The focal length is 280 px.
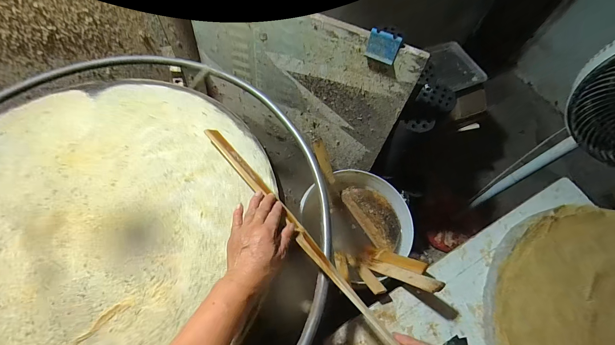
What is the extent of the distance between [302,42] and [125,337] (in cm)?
66.1

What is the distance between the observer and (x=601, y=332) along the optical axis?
0.618 metres

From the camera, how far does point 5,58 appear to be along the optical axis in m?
0.668

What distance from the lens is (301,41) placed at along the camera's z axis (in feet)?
2.190

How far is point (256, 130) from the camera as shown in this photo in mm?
987

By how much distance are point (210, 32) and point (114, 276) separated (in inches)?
25.07

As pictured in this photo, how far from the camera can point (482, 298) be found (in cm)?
61.7

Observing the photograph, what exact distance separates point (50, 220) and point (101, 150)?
14.2 cm

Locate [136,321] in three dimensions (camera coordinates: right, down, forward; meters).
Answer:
(-0.249, 0.217, 0.405)

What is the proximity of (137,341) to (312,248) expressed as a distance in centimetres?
28.1

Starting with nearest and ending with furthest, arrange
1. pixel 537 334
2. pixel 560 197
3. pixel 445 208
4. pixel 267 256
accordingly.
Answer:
pixel 267 256 < pixel 537 334 < pixel 560 197 < pixel 445 208

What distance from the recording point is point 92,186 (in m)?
0.490

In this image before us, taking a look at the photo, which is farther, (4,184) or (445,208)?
(445,208)

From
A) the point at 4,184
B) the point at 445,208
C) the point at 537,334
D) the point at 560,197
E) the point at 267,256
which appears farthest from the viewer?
the point at 445,208

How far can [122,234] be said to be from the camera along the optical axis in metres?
0.454

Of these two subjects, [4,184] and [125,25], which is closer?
[4,184]

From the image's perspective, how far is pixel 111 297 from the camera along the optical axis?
41.6cm

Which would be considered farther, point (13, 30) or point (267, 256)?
point (13, 30)

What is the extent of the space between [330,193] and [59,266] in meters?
0.554

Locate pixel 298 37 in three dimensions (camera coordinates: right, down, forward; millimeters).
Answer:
(-20, -322, 660)

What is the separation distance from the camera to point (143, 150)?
533 millimetres

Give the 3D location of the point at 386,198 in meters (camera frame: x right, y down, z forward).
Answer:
(0.219, 0.071, 0.773)

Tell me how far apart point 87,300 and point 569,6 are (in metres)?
2.509
